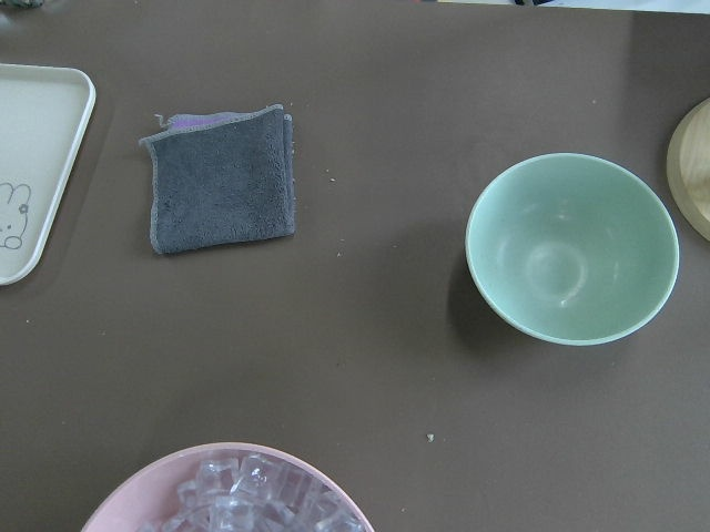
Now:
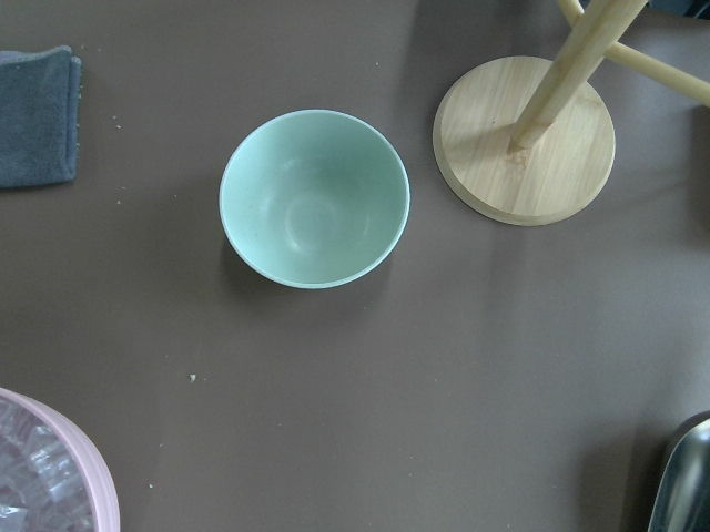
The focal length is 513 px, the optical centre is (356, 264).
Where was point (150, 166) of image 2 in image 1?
[367, 218]
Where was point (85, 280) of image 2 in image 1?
[312, 334]
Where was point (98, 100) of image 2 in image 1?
[310, 154]
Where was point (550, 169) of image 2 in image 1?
out of view
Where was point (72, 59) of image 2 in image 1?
[285, 116]
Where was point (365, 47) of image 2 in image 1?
[579, 85]
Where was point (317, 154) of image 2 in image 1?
[555, 199]
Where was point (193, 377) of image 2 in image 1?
[431, 437]
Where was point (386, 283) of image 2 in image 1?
[634, 335]
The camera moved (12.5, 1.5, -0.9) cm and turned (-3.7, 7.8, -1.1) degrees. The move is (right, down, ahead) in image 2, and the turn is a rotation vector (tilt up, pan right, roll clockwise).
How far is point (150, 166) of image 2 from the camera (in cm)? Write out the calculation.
In image 1: (367, 218)
Lens distortion: small
With the camera's turn undone = (367, 218) rotated by (3.7, -7.8, 1.1) degrees = (298, 183)
Parallax in x = 298 - 150 = 148 px
Pixels from centre = 298 - 356 = -58 px
Depth = (focal length * move right - pixels from centre * move ahead) / parallax = (513 * 12.5 - (-58) * (-0.9)) / 148 = (6412.5 - 52.2) / 148 = 6360.3 / 148 = 43.0 cm
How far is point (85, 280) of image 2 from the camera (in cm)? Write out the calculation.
In image 1: (312, 334)
Lens distortion: small
With the camera's turn undone = (312, 334) rotated by (3.7, -7.8, 1.1) degrees = (240, 300)
Parallax in x = 240 - 85 = 155 px
Pixels from centre = 240 - 356 = -116 px
Depth = (focal length * move right - pixels from centre * move ahead) / parallax = (513 * 12.5 - (-116) * (-0.9)) / 155 = (6412.5 - 104.4) / 155 = 6308.1 / 155 = 40.7 cm
